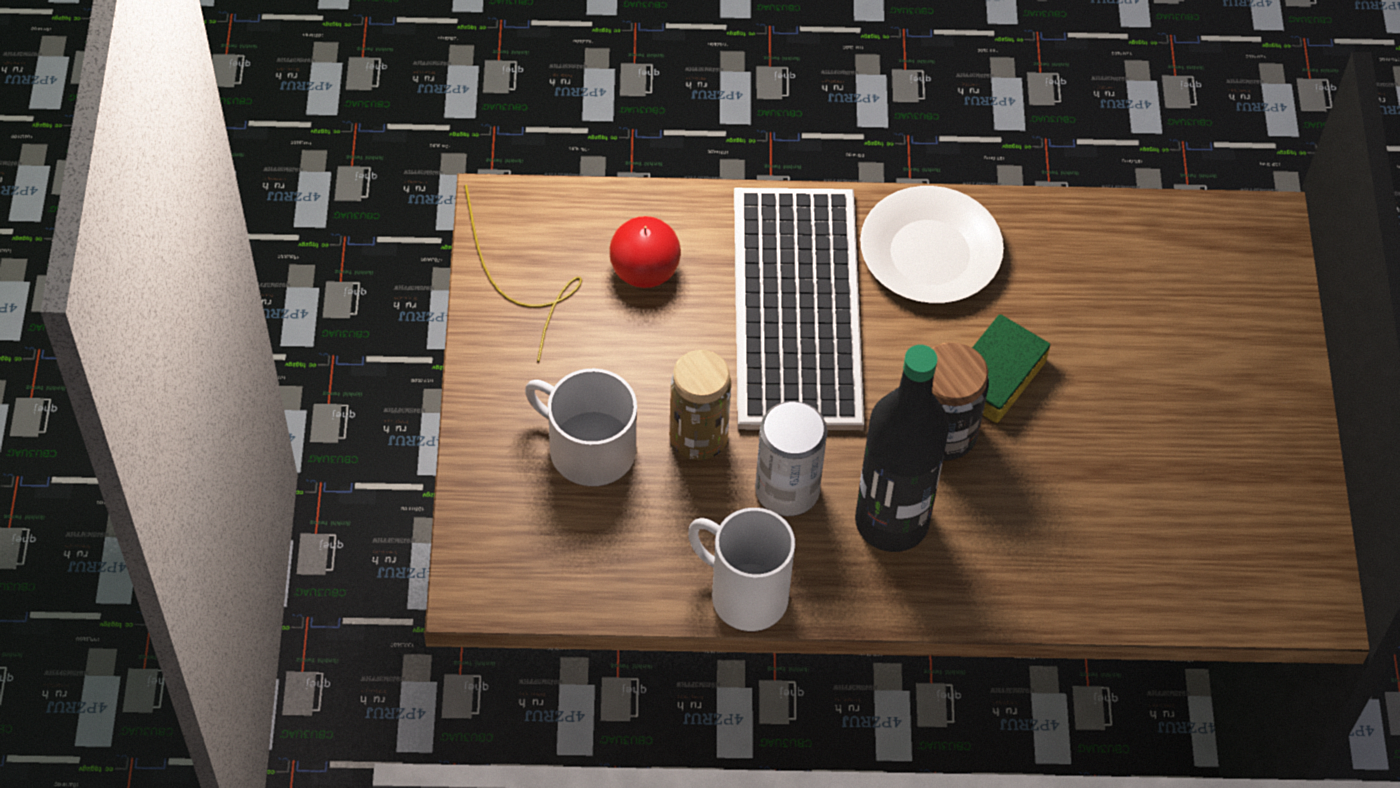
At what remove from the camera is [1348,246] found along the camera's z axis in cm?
270.0

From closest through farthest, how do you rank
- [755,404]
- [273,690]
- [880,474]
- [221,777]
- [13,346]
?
[880,474] < [755,404] < [221,777] < [273,690] < [13,346]

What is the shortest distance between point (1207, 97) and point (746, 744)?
124.1 centimetres

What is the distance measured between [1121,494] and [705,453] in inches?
16.81

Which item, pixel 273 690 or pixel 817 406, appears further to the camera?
pixel 273 690

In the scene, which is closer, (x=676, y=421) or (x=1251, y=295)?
(x=676, y=421)

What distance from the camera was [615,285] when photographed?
279.9 cm

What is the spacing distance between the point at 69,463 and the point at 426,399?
47.6 cm

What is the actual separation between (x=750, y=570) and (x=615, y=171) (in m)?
1.231

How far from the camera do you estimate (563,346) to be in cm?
275.6

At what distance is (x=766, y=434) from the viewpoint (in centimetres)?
256.2

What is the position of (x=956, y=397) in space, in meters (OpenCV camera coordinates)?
(0.254, 0.003, 2.593)

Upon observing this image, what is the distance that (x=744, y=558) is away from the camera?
8.560 ft

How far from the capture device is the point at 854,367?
2.735 meters

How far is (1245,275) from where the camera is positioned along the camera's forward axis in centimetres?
282.7

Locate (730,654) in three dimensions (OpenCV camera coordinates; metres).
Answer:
(0.039, 0.331, 3.330)

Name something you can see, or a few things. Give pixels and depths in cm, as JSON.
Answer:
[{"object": "sponge", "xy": [1009, 363], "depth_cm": 272.0}, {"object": "keyboard", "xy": [797, 304], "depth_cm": 277.5}]

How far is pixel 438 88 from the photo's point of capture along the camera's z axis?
380.2 centimetres
